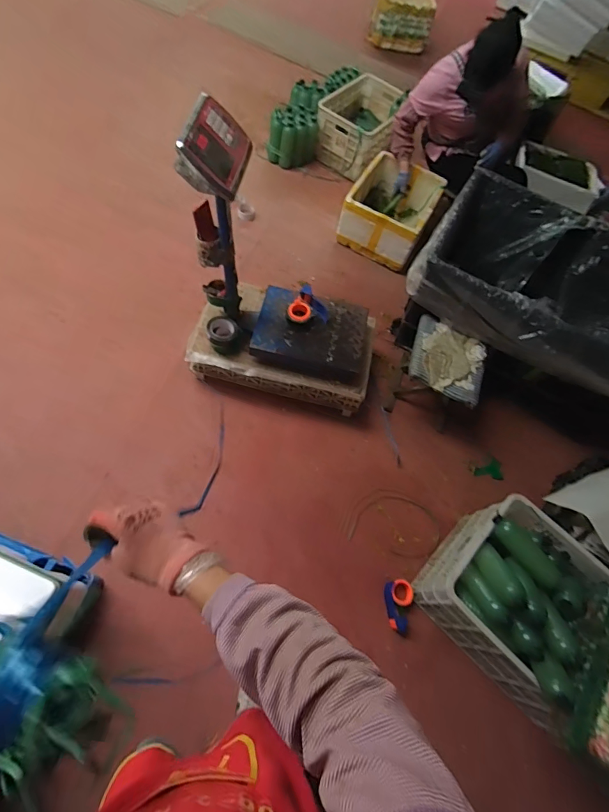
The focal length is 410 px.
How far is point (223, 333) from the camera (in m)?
1.46
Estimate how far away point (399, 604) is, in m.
1.39
